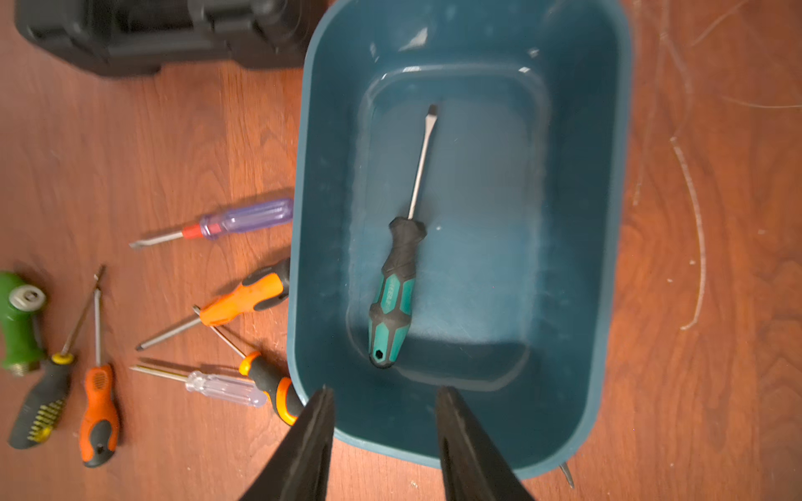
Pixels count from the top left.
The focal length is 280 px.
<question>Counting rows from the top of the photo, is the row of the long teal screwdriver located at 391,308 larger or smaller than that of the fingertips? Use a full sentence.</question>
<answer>The row number is smaller for the long teal screwdriver located at 391,308.</answer>
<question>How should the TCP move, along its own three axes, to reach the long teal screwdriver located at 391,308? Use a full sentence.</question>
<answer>In the end effector's own frame, reaching the long teal screwdriver located at 391,308 takes a move of 0.1 cm to the left, 3.1 cm down and 9.1 cm forward.</answer>
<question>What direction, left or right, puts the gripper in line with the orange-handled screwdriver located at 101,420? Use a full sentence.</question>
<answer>The side of the gripper that the orange-handled screwdriver located at 101,420 is on is the left.</answer>
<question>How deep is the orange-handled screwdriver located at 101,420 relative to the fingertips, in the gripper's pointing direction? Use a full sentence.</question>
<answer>Projected onto the approach axis, the distance from the fingertips to the orange-handled screwdriver located at 101,420 comes to 10.4 cm.</answer>
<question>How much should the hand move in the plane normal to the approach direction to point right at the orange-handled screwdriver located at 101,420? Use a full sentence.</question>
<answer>In the gripper's own frame, pointing the fingers straight at the orange-handled screwdriver located at 101,420 calls for a shift of 27.3 cm to the left and 16.5 cm down.</answer>
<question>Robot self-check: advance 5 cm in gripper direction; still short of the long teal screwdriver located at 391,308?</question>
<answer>yep</answer>
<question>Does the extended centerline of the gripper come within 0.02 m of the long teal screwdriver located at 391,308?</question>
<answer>nope</answer>
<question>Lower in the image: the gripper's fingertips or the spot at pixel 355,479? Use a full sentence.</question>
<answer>The spot at pixel 355,479 is lower in the image.</answer>
